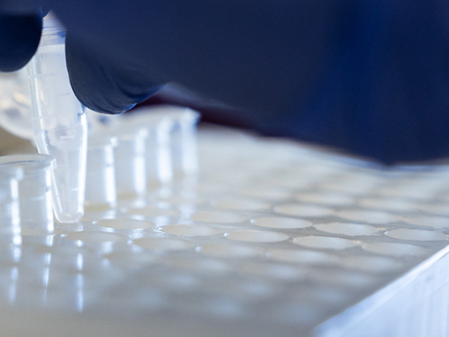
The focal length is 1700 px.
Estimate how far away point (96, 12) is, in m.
0.263
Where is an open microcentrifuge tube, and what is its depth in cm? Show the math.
Location: (60, 121)
Endpoints: (45, 19), (74, 221)
Apparent size = sqrt((74 - 45)^2 + (221 - 19)^2) = 204 px
Physical size: about 3.8 cm
Depth = focal length * physical size / apparent size = 1700 * 3.8 / 204 = 31.7 cm
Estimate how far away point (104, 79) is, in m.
0.296
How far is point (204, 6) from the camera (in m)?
0.257
